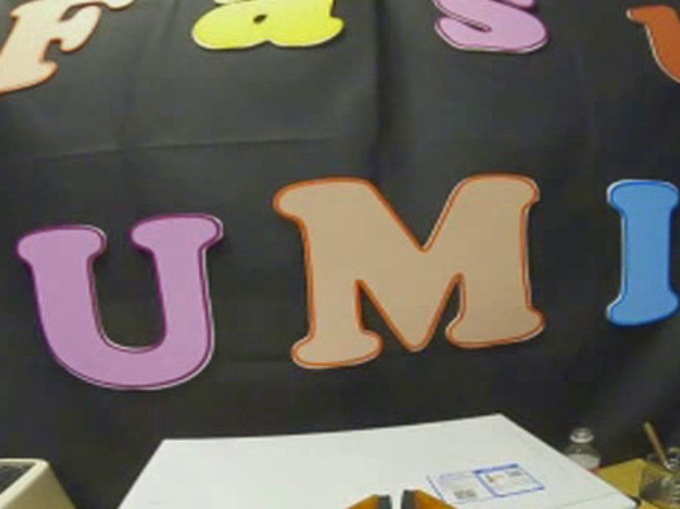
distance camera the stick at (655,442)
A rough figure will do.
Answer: 23 inches
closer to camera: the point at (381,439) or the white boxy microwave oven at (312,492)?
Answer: The white boxy microwave oven at (312,492)
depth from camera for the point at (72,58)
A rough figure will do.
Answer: 26 inches
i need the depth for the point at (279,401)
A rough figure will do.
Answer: 26 inches
